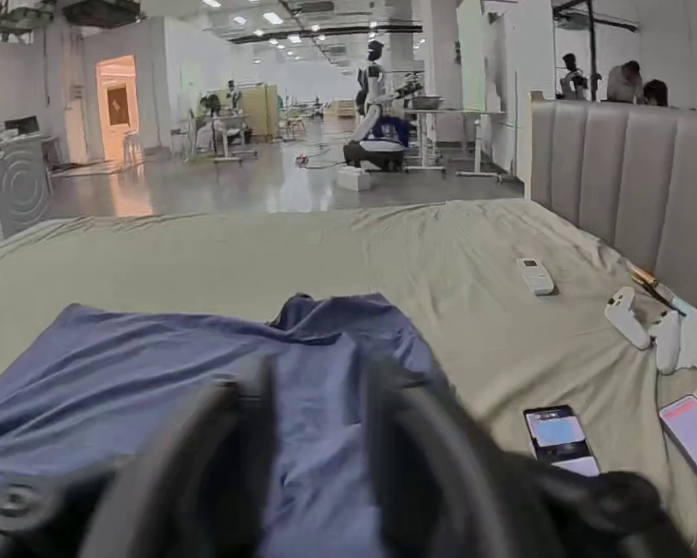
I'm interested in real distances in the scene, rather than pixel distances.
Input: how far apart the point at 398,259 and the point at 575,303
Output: About 391 mm
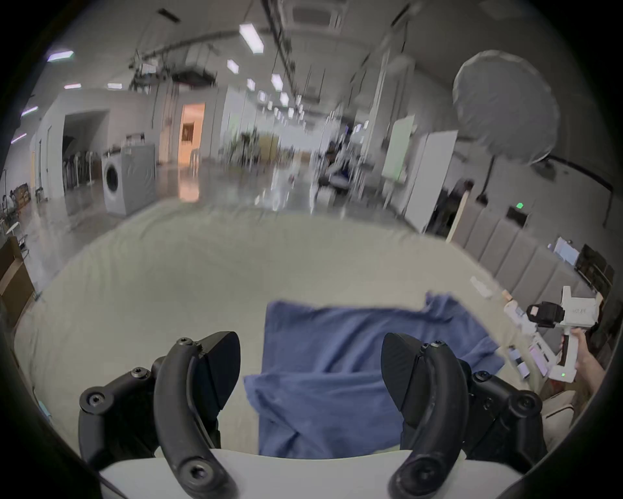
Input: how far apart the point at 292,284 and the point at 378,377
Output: About 361 mm
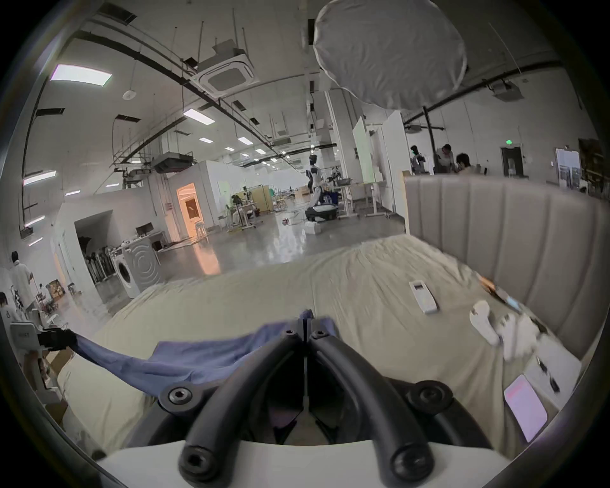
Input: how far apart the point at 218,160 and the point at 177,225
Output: About 3278 mm
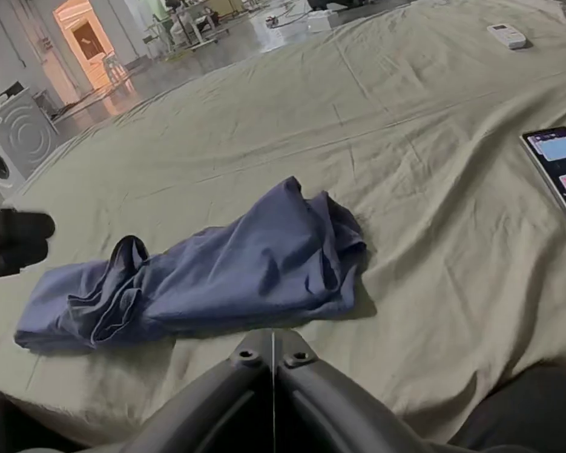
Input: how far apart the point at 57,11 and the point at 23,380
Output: About 8370 mm
